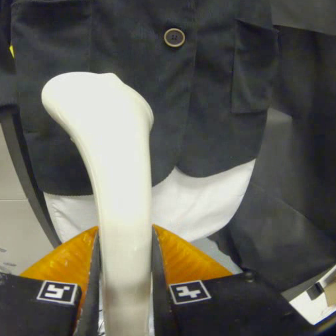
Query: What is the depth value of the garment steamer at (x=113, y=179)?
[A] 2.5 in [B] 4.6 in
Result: B
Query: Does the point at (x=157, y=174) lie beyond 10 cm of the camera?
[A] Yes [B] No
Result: A
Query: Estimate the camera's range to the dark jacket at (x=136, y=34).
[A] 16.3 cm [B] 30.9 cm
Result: A
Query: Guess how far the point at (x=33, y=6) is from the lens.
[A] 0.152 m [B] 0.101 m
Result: B
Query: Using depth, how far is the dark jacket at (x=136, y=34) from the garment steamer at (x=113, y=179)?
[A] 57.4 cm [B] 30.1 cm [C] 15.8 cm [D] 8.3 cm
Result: C
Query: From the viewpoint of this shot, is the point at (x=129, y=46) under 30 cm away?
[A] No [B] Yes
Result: B
